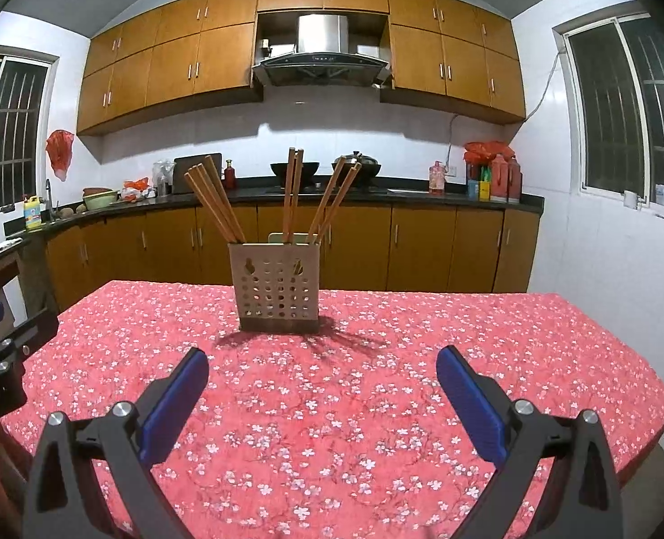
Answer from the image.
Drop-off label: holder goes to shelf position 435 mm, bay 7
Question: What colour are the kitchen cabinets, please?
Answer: Brown

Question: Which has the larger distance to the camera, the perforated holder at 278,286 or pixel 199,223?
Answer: Pixel 199,223, I'd say.

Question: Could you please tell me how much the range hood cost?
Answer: I'm afraid the photo can't show what the range hood cost.

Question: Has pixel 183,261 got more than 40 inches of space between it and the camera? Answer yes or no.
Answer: yes

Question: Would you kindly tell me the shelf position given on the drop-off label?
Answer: 435 mm

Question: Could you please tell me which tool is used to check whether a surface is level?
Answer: A spirit level

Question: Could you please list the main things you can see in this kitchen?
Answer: Table, chopsticks in a holder, cabinets, range hood, pans, bottles, windows, gripper arms

